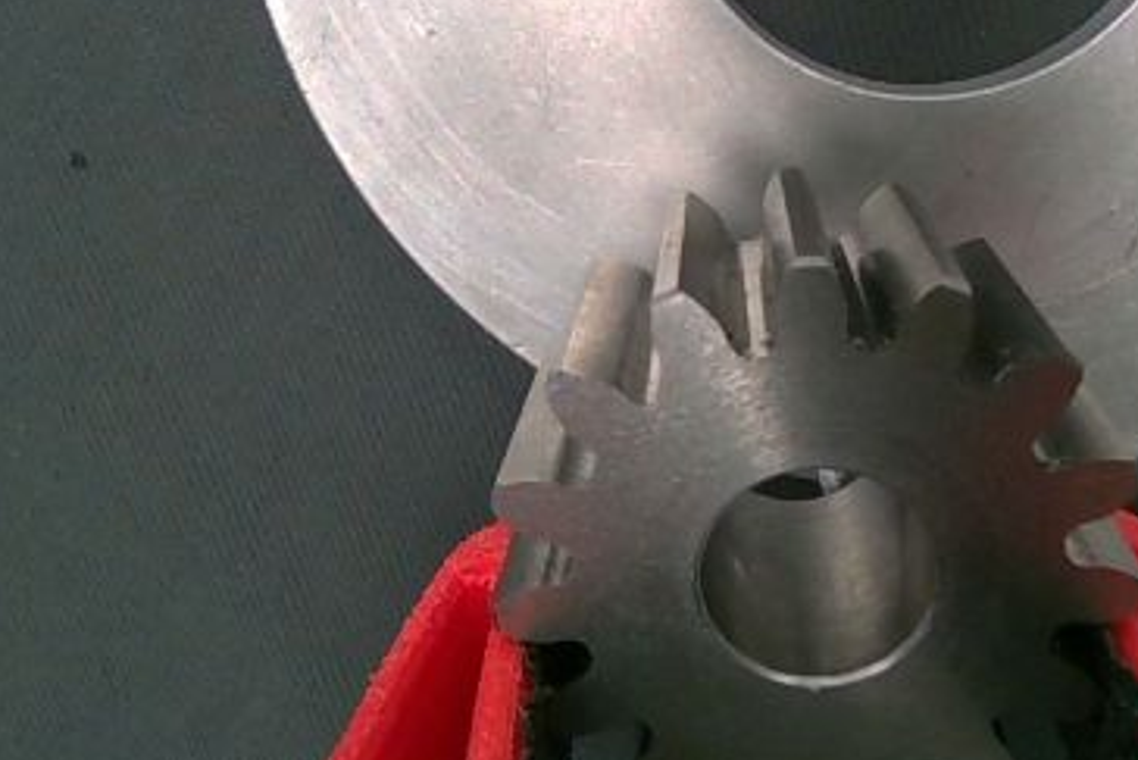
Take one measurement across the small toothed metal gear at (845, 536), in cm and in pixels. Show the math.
Real size: about 3.8 cm
Edge pixels: (566, 347), (1057, 681)
Size in the image = sqrt((1057 - 566)^2 + (681 - 347)^2) = 594 px
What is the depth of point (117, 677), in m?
0.159
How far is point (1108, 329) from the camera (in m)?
0.129
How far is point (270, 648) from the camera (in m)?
0.156
